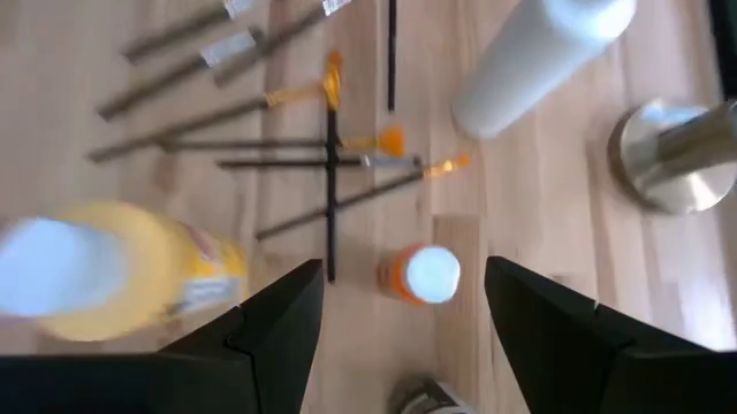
- deeper of the spot at x=370, y=250 and the spot at x=195, y=267: spot at x=370, y=250
- range to the spot at x=137, y=391 (cm): 3.5
- the spot at x=21, y=215 or the spot at x=598, y=87 nearer camera: spot at x=21, y=215
- lens-to-spot at x=50, y=346 distance (cm): 23.9
